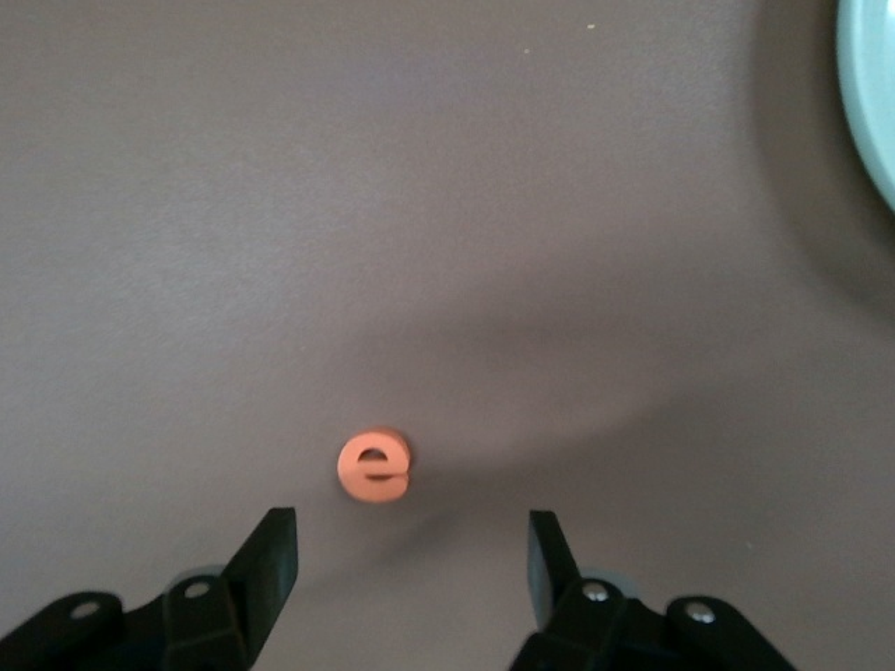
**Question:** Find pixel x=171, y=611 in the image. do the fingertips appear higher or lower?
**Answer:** higher

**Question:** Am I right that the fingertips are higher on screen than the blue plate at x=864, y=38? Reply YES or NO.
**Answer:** NO

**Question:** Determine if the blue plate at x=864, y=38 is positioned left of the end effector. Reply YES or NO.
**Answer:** NO

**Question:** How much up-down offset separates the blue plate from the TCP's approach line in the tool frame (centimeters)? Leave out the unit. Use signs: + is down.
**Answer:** -14.8

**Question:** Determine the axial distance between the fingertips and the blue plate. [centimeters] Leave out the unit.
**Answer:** 1.1

